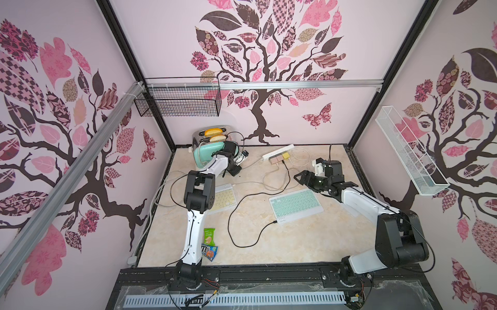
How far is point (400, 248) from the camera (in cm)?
44.4
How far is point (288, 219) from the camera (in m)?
0.914
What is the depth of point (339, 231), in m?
0.879
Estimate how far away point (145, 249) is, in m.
0.841
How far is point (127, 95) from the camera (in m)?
0.817
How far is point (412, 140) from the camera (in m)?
0.797
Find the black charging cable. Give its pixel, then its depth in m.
(285, 165), 1.130 m
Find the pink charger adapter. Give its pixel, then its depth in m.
(274, 160), 1.131 m
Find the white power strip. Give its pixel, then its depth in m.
(265, 157), 1.130 m
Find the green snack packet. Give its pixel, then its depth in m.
(209, 234), 0.860 m
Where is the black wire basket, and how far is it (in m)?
(195, 96), 0.957 m
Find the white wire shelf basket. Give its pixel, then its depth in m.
(426, 177), 0.677 m
